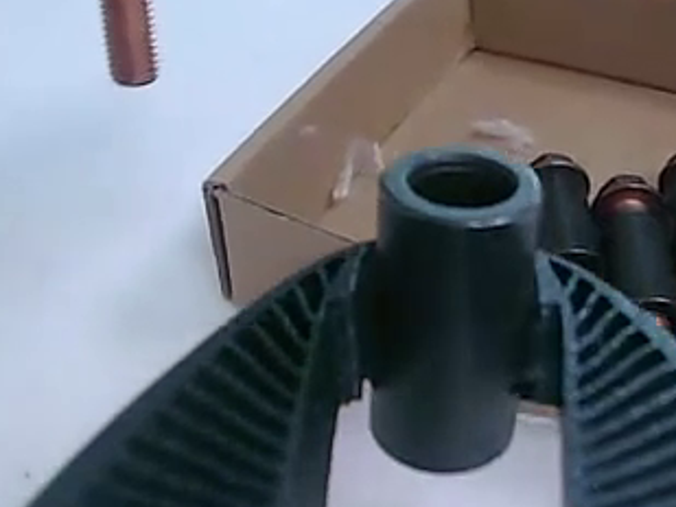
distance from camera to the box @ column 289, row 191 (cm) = 27.3
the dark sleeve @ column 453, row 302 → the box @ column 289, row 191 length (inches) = 6.4
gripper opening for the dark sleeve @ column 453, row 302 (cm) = 2.2
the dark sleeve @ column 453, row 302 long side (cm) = 4.2
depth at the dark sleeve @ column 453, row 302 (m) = 0.118
